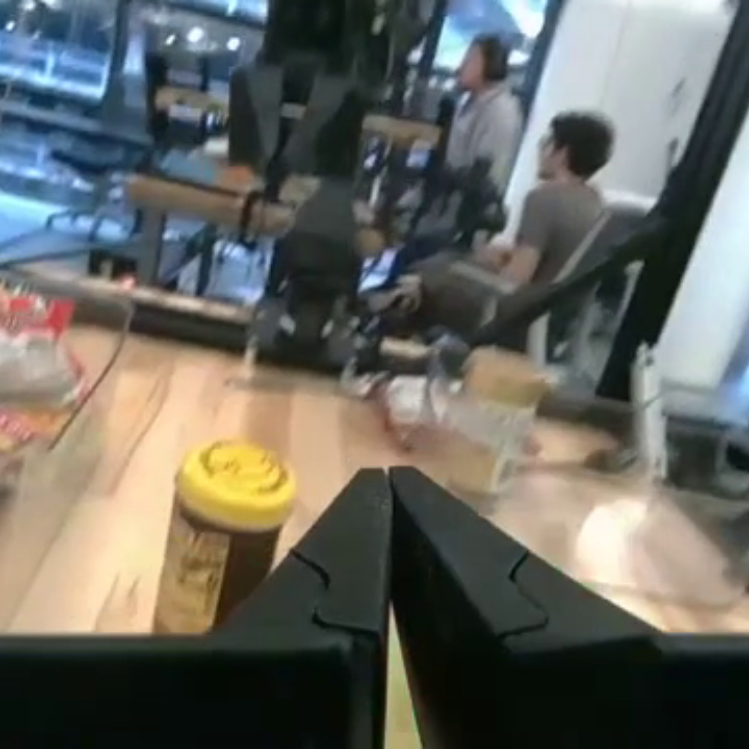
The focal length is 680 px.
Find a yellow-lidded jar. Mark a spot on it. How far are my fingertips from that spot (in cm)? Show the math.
Where the fingertips would meet: pixel (395, 500), depth ≈ 11.0 cm
Yellow-lidded jar: pixel (234, 500), depth ≈ 26.1 cm
Ahead = object depth − fingertip depth = 26.1 − 11.0 = 15.1 cm
Right of the fingertips ≈ -4.9 cm
Down from the fingertips ≈ 2.6 cm
Distance = √(ahead² + right² + down²) = √(15.1² + (-4.9)² + 2.6²) = 16.1 cm
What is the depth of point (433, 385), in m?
0.558
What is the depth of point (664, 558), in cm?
52.2
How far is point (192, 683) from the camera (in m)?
0.035
